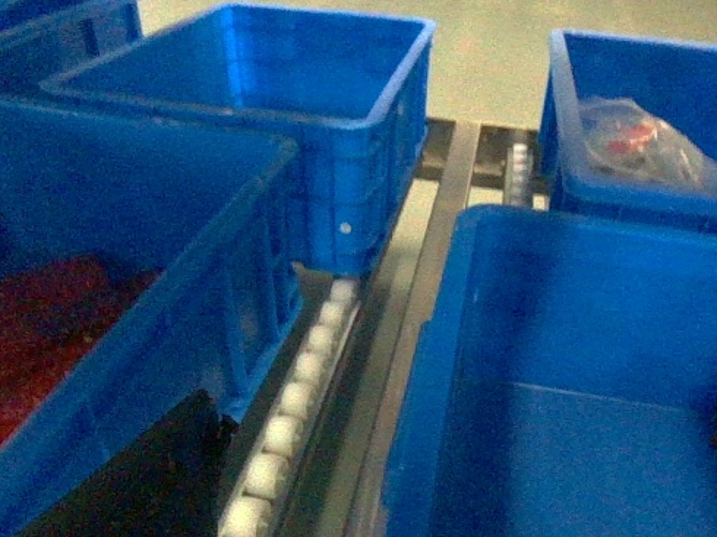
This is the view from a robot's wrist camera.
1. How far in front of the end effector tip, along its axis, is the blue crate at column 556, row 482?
20.1 cm in the pointing direction.
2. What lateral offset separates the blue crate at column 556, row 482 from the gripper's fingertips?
Just about 8.6 cm right.
